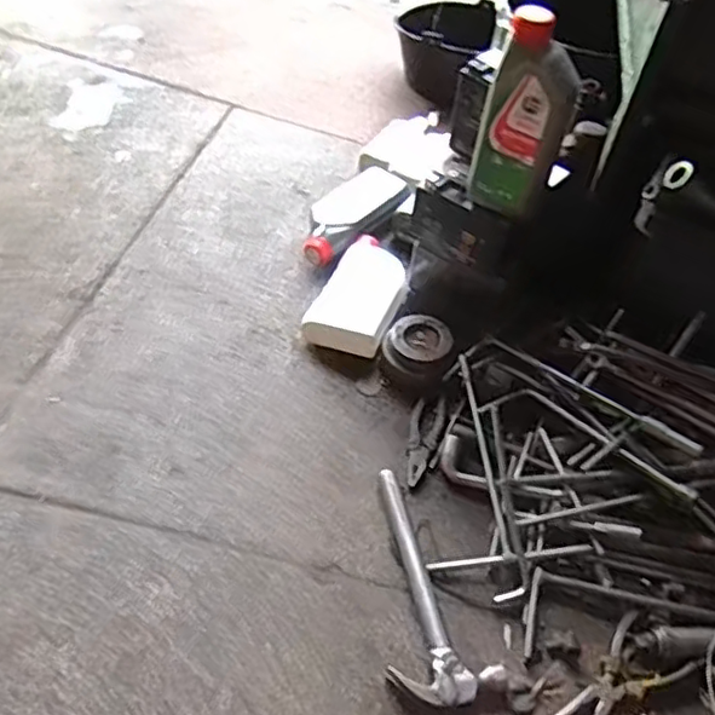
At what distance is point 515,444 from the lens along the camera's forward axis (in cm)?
97.1

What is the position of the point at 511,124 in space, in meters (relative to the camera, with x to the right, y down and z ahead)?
(0.179, -0.273, 0.846)

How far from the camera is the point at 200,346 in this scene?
1.066 metres

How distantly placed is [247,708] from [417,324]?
54.7cm

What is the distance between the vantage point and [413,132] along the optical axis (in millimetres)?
1438

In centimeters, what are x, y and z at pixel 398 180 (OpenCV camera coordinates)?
(7.2, -31.0, 126.9)

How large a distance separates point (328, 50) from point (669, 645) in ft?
4.899

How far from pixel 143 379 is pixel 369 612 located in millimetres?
451

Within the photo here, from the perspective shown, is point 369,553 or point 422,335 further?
point 422,335

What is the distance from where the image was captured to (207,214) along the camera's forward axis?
127.6cm

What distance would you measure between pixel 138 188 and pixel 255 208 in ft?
0.725

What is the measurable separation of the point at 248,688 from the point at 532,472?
427 mm

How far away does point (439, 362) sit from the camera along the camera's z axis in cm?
102.0

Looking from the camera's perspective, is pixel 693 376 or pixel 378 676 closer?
pixel 378 676

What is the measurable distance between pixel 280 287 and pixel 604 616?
0.668m

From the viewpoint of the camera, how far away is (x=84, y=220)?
123.4 cm

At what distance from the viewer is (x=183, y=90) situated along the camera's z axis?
1.564 meters

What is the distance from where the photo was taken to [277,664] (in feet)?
2.564

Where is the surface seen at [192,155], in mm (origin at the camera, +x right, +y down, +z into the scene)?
(-319, -391, 1394)

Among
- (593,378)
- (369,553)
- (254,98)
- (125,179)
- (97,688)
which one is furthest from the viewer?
(254,98)

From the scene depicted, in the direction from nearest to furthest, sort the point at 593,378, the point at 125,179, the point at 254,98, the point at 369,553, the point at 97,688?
the point at 97,688 → the point at 369,553 → the point at 593,378 → the point at 125,179 → the point at 254,98

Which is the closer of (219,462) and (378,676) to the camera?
(378,676)

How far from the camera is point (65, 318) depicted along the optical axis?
1082 mm
